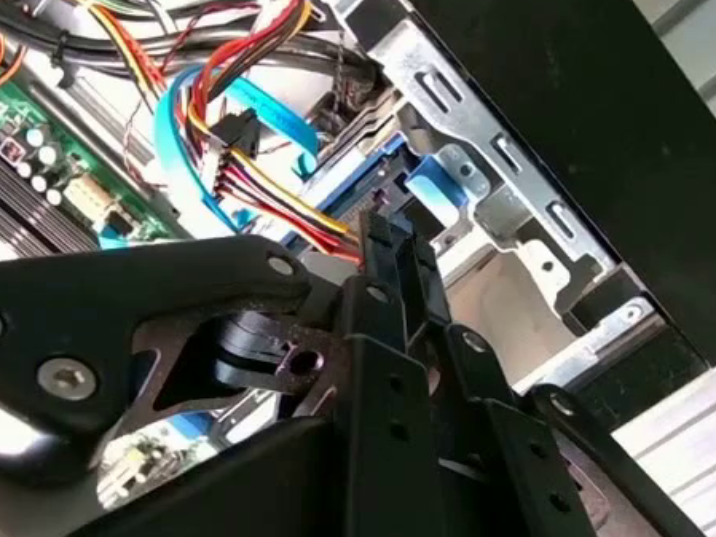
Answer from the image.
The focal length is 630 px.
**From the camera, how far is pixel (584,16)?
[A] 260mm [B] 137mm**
B

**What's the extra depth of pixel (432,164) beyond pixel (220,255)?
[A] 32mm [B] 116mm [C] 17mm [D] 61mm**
D

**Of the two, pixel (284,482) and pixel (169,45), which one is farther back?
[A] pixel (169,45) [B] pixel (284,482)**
A

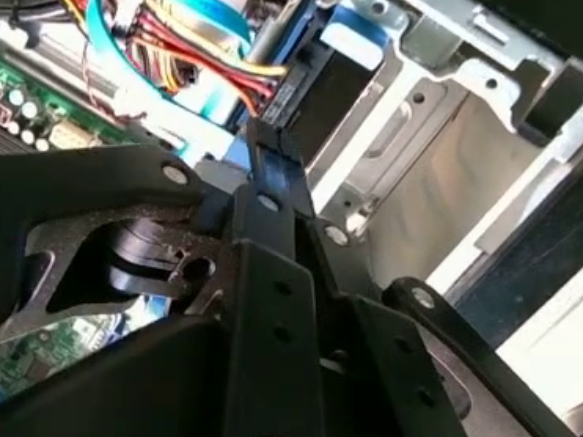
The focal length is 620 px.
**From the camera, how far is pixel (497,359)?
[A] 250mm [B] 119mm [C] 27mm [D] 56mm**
B

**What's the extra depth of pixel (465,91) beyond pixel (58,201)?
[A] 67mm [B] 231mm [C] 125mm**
B

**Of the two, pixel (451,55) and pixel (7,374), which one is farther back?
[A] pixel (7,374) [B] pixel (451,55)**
A

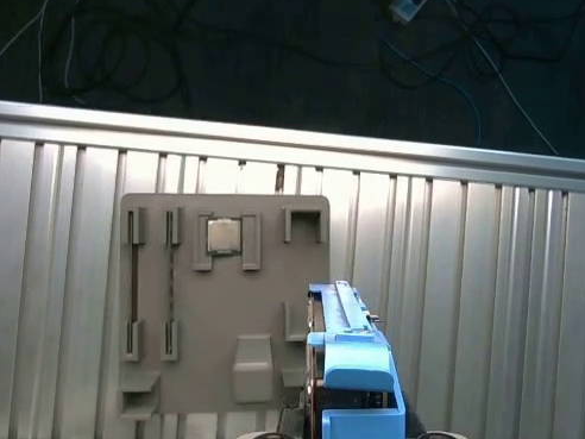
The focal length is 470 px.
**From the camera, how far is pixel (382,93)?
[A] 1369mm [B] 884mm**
A

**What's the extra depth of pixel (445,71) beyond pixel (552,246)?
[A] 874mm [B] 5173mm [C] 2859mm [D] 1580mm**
A

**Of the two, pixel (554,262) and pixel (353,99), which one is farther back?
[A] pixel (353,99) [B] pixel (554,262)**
A

